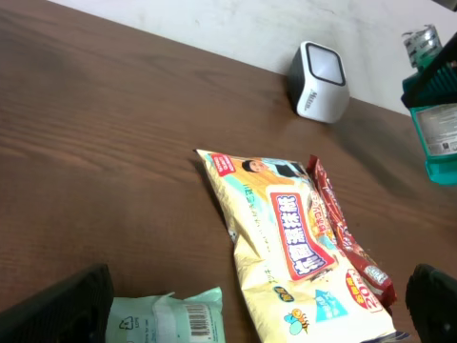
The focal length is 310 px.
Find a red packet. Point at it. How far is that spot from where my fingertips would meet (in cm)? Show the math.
Where the fingertips would meet: at (255, 281), depth ≈ 9.5 cm
Red packet: at (377, 280), depth ≈ 27.6 cm
Forward = object depth - fingertip depth = 27.6 - 9.5 = 18.1 cm
Right of the fingertips ≈ 10.8 cm
Down from the fingertips ≈ 6.4 cm
Distance = √(forward² + right² + down²) = √(18.1² + 10.8² + 6.4²) = 22.0 cm
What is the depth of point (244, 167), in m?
0.292
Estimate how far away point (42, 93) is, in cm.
32.5
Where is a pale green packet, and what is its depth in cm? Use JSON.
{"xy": [149, 319], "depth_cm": 19.0}
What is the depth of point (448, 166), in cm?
34.9
